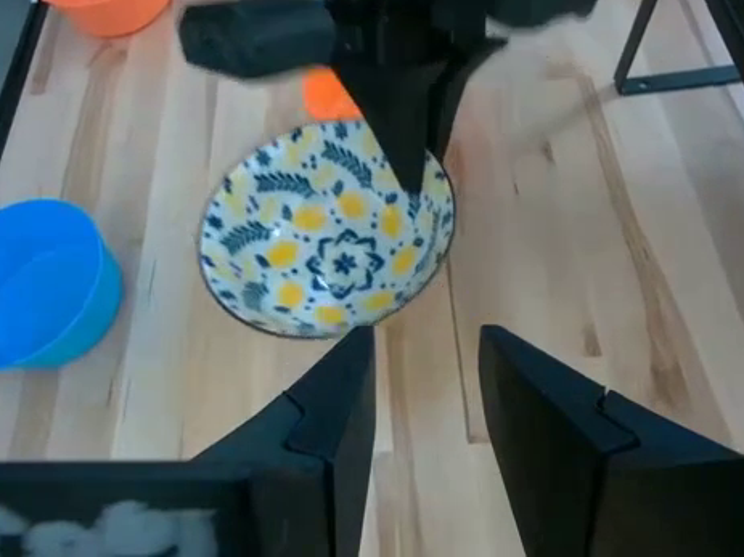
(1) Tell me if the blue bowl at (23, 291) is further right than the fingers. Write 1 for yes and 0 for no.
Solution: 0
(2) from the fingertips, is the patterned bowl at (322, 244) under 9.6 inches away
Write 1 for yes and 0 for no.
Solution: 1
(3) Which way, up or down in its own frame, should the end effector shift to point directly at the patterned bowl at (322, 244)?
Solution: It's down in the gripper's frame.
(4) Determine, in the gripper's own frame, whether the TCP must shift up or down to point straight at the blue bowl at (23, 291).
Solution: Move the gripper down.
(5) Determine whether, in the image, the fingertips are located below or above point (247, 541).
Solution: In the image, the fingertips are above point (247, 541).
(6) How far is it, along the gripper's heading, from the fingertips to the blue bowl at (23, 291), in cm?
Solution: 24.8 centimetres in the pointing direction.
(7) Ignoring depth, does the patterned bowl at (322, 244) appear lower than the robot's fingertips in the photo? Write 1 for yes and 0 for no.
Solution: 0.
